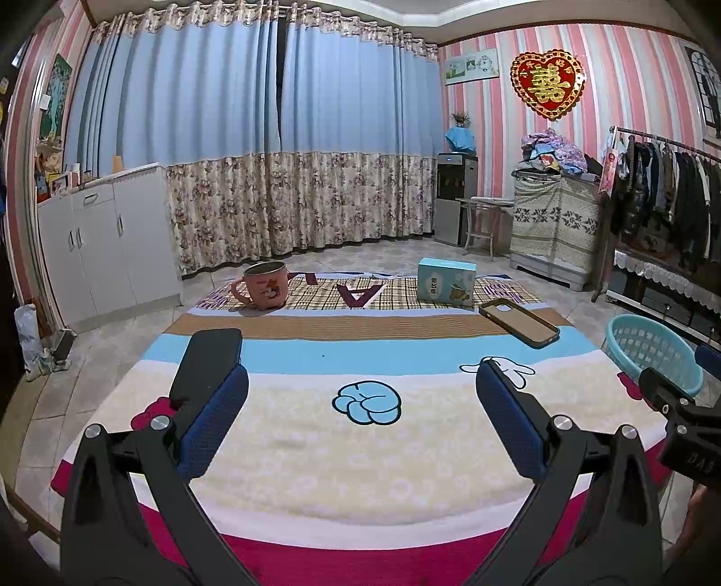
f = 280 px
Q1. Depth estimate for the cartoon-print blanket at <360, 405>, please. Measure in m. No need to be exact. Format: JSON
A1. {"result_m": 0.3}

Q2. Depth estimate for the spot at <322, 158>, please. Measure in m. No need to be exact. Format: JSON
A2. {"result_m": 2.4}

Q3. Depth estimate for the spot at <553, 231>, please. Measure in m. No need to be exact. Format: JSON
A3. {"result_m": 1.8}

